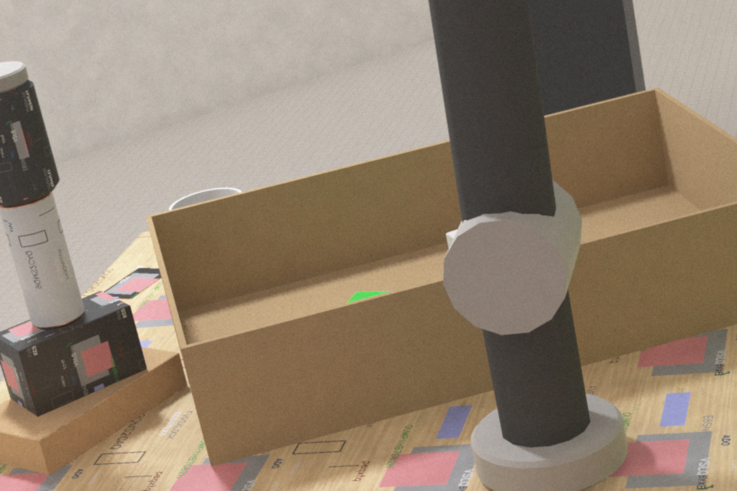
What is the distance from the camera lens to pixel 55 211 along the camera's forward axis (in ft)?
5.527

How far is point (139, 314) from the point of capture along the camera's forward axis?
2001mm

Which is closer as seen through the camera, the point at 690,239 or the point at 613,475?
the point at 613,475

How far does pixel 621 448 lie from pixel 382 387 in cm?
25.8

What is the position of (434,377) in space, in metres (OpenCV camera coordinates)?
(0.061, 0.122, 1.628)

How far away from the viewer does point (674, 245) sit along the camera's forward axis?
163.4cm

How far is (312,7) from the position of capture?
5380 mm

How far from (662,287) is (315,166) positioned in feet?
9.868

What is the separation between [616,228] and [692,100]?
2.638 metres

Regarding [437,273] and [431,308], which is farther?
[437,273]

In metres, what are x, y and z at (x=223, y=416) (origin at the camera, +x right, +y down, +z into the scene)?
(-0.132, 0.155, 1.598)

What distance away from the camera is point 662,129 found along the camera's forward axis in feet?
6.621

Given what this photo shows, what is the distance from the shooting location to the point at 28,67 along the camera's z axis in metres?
5.012

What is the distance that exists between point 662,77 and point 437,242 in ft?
9.356

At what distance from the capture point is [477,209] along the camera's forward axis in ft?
4.535

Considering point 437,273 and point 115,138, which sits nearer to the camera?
point 437,273

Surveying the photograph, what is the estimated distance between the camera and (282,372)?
1.596 meters
